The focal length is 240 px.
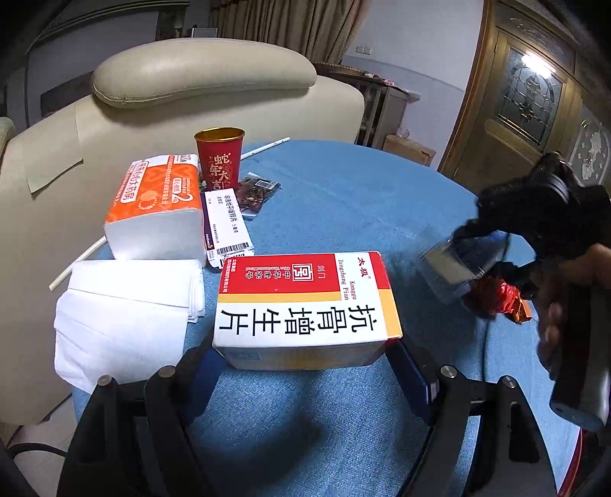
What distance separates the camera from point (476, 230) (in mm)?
179

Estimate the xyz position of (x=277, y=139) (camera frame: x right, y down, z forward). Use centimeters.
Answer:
(-6.6, -30.5, 52.4)

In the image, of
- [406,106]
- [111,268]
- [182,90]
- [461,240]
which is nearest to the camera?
[111,268]

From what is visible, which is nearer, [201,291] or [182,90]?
[201,291]

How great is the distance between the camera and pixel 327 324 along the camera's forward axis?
0.309ft

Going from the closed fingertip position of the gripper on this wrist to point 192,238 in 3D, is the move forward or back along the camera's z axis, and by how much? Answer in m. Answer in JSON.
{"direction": "forward", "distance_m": 0.053}

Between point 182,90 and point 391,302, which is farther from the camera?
point 182,90

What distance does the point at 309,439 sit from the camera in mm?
126

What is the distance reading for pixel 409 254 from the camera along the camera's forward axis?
279 millimetres

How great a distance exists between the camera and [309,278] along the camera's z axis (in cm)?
10.7

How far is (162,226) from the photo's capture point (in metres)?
0.162

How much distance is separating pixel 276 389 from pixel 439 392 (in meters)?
0.119

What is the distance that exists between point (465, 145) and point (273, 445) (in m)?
2.701

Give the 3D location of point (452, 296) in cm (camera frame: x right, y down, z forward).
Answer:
(15.4, 3.5, 20.7)

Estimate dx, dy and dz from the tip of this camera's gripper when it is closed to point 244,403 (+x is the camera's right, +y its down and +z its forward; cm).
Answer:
(-4.1, 6.3, 0.8)

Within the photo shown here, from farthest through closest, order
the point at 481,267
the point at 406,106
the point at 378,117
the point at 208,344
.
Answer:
1. the point at 406,106
2. the point at 378,117
3. the point at 481,267
4. the point at 208,344

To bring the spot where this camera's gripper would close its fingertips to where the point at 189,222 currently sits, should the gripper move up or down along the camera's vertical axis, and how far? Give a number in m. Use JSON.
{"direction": "up", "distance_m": 0.067}

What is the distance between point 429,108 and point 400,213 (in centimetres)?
235.8

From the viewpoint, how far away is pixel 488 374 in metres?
0.167

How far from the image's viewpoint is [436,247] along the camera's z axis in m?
0.218

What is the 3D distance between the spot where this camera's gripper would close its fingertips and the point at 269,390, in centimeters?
6.4

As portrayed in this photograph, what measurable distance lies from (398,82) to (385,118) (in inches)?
28.08

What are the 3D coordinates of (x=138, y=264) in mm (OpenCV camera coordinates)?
(-137, 2, 160)

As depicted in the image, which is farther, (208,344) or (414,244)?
(414,244)

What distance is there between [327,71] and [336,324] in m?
2.241

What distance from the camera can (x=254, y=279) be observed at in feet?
0.348
